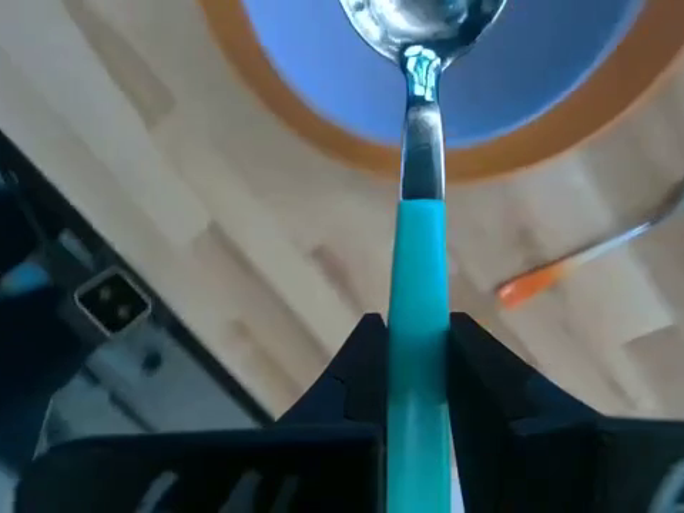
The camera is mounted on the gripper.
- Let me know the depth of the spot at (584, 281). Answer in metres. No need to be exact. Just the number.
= 0.28
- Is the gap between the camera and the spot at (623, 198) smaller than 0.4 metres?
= yep
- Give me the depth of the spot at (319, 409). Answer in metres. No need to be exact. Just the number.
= 0.06
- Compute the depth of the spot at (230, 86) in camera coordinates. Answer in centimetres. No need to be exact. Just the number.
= 30
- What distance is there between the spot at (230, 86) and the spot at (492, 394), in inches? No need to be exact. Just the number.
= 11
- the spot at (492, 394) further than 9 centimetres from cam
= nope
